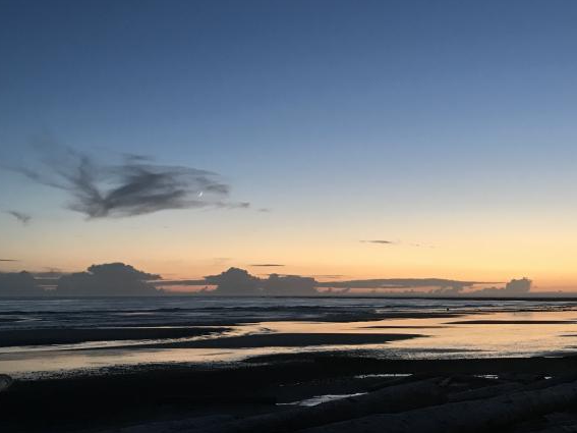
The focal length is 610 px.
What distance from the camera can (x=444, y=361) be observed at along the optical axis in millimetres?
18425

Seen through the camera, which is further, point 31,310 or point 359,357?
point 31,310

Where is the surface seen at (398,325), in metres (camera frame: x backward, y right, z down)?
(-38.88, 6.94, 6.88)

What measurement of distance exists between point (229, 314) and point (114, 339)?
102 ft

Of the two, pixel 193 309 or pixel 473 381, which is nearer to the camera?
pixel 473 381

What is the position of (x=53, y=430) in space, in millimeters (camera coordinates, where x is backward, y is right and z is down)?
(-9500, -3626, 3298)

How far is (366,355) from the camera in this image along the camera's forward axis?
1998cm

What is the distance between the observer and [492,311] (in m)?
69.4

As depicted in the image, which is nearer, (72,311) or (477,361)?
(477,361)

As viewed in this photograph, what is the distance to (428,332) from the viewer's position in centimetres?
3188

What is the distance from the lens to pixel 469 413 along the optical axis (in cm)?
720

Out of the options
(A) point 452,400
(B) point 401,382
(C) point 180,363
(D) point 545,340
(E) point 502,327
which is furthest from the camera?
(E) point 502,327

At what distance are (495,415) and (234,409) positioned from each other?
503cm

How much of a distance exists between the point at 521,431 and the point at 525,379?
177 inches

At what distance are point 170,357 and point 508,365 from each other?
10181 millimetres

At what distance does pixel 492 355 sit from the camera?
20.1m

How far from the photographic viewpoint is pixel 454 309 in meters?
77.6

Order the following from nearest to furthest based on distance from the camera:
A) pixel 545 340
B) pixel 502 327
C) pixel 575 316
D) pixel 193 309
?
1. pixel 545 340
2. pixel 502 327
3. pixel 575 316
4. pixel 193 309

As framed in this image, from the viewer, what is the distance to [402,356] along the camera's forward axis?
65.3ft

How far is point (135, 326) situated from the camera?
119ft

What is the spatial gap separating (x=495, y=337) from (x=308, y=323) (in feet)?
51.4

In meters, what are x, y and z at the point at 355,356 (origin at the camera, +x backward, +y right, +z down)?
(-19.68, 2.14, 4.46)

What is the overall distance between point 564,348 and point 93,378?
16.5 metres
